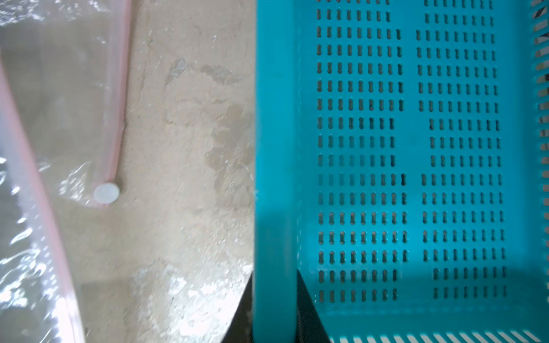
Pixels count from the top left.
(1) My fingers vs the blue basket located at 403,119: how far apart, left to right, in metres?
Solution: About 0.099 m to the right, I think.
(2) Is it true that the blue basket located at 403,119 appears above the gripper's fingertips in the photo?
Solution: Yes.
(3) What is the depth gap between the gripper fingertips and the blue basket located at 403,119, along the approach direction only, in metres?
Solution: That'd be 0.088 m.
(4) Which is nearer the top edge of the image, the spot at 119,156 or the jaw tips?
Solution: The spot at 119,156 is nearer the top of the image than the jaw tips.
